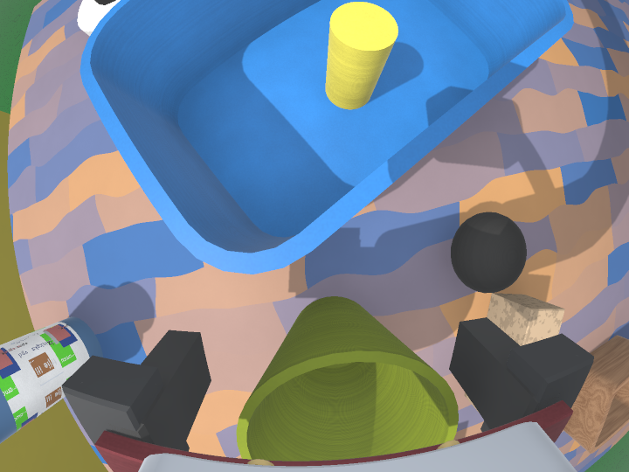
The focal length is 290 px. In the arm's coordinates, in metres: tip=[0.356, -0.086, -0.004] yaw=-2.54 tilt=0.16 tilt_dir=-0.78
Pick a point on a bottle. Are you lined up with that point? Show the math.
Bottle: at (40, 370)
Going straight down, the gripper lands at: (326, 305)
Gap right in the image ≈ -0.166 m
Gap up in the image ≈ -0.034 m
Image right, in the arm's axes = (cos(yaw), sin(yaw)) = (cos(-2.54), sin(-2.54)) = (-0.824, -0.566)
Image up, in the arm's axes = (-sin(yaw), cos(yaw)) = (0.566, -0.824)
Move = gap right × image right + gap up × image up = -0.166 × (-0.824, -0.566) + (-0.034) × (0.566, -0.824) = (0.118, 0.122) m
Target = tip + move = (0.356, -0.086) + (0.118, 0.122) = (0.474, 0.036) m
Length of the move = √(0.118² + 0.122²) = 0.170 m
Lined up (within 0.02 m)? 0.170 ≥ 0.02, so no
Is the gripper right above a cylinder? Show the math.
Cylinder: at (357, 52)
Going straight down, the gripper lands at: (326, 305)
Gap right in the image ≈ 0.012 m
Gap up in the image ≈ 0.107 m
Image right, in the arm's axes = (cos(yaw), sin(yaw)) = (cos(-2.54), sin(-2.54)) = (-0.824, -0.566)
Image up, in the arm's axes = (-sin(yaw), cos(yaw)) = (0.566, -0.824)
Move = gap right × image right + gap up × image up = 0.012 × (-0.824, -0.566) + 0.107 × (0.566, -0.824) = (0.051, -0.095) m
Target = tip + move = (0.356, -0.086) + (0.051, -0.095) = (0.407, -0.181) m
Length of the move = √(0.051² + (-0.095)²) = 0.108 m
Lined up (within 0.02 m)? 0.108 ≥ 0.02, so no
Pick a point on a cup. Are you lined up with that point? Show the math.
Cup: at (344, 392)
Going straight down, the gripper lands at: (326, 305)
Gap right in the image ≈ 0.008 m
Gap up in the image ≈ -0.041 m
Image right, in the arm's axes = (cos(yaw), sin(yaw)) = (cos(-2.54), sin(-2.54)) = (-0.824, -0.566)
Image up, in the arm's axes = (-sin(yaw), cos(yaw)) = (0.566, -0.824)
Move = gap right × image right + gap up × image up = 0.008 × (-0.824, -0.566) + (-0.041) × (0.566, -0.824) = (-0.030, 0.029) m
Target = tip + move = (0.356, -0.086) + (-0.030, 0.029) = (0.326, -0.057) m
Length of the move = √((-0.030)² + 0.029²) = 0.042 m
Lined up (within 0.02 m)? 0.042 ≥ 0.02, so no
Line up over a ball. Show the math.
Ball: at (488, 253)
Going straight down, the gripper lands at: (326, 305)
Gap right in the image ≈ 0.074 m
Gap up in the image ≈ 0.030 m
Image right, in the arm's axes = (cos(yaw), sin(yaw)) = (cos(-2.54), sin(-2.54)) = (-0.824, -0.566)
Image up, in the arm's axes = (-sin(yaw), cos(yaw)) = (0.566, -0.824)
Move = gap right × image right + gap up × image up = 0.074 × (-0.824, -0.566) + 0.030 × (0.566, -0.824) = (-0.044, -0.067) m
Target = tip + move = (0.356, -0.086) + (-0.044, -0.067) = (0.312, -0.153) m
Length of the move = √((-0.044)² + (-0.067)²) = 0.080 m
Already lined up (within 0.02 m)? 0.080 ≥ 0.02, so no
